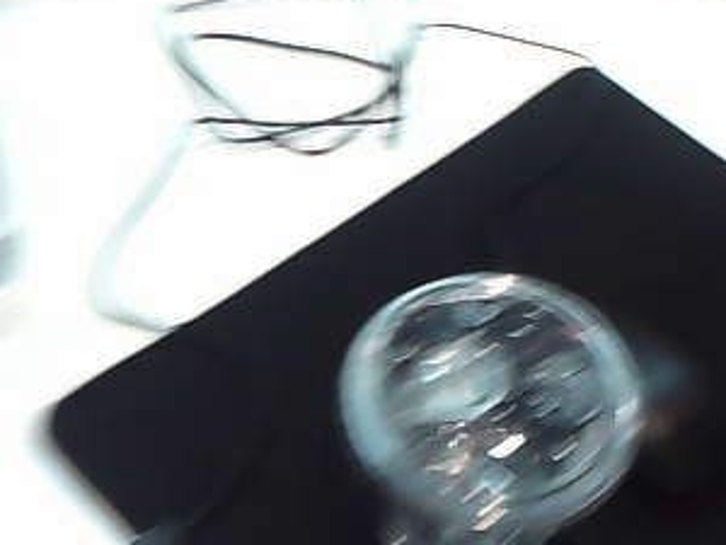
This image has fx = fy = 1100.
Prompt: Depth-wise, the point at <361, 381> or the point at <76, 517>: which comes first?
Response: The point at <361, 381>.

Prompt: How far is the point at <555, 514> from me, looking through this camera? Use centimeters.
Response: 33.3 cm.

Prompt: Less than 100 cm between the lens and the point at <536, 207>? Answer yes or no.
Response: Yes.

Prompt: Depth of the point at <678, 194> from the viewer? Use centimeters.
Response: 55.7 cm.

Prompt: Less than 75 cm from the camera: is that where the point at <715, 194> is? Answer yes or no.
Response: Yes.

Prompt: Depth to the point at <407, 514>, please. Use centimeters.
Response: 34.3 cm.

